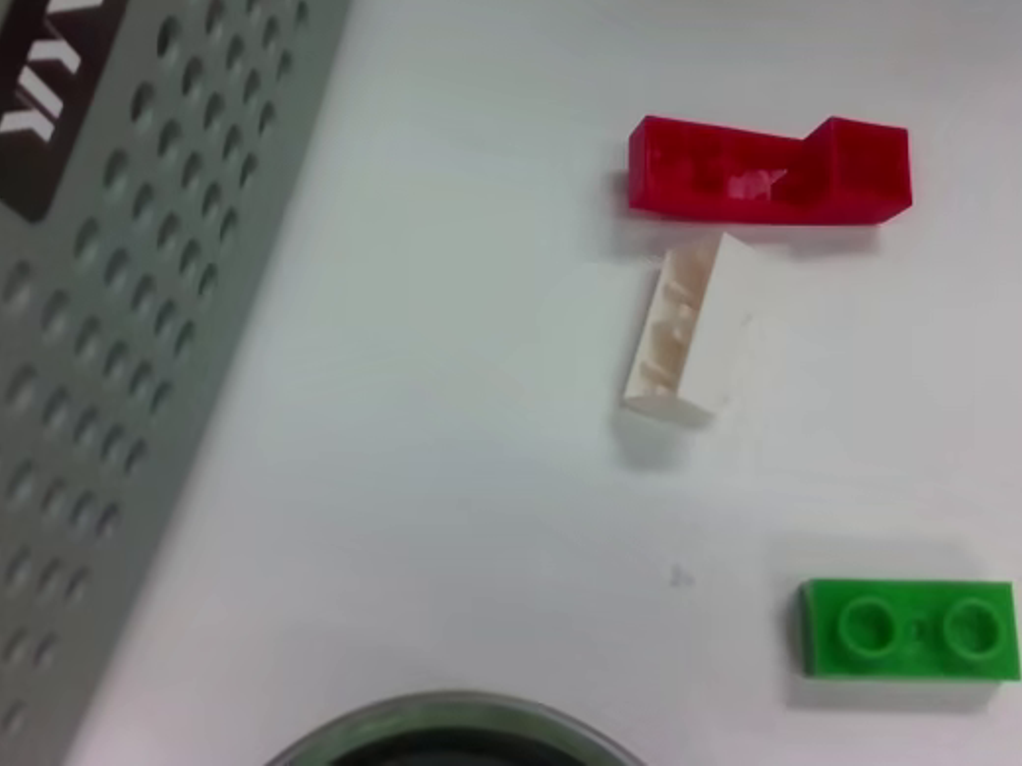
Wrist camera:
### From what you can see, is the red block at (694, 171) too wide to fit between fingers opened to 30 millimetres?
No

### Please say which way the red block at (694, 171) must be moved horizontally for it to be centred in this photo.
Left

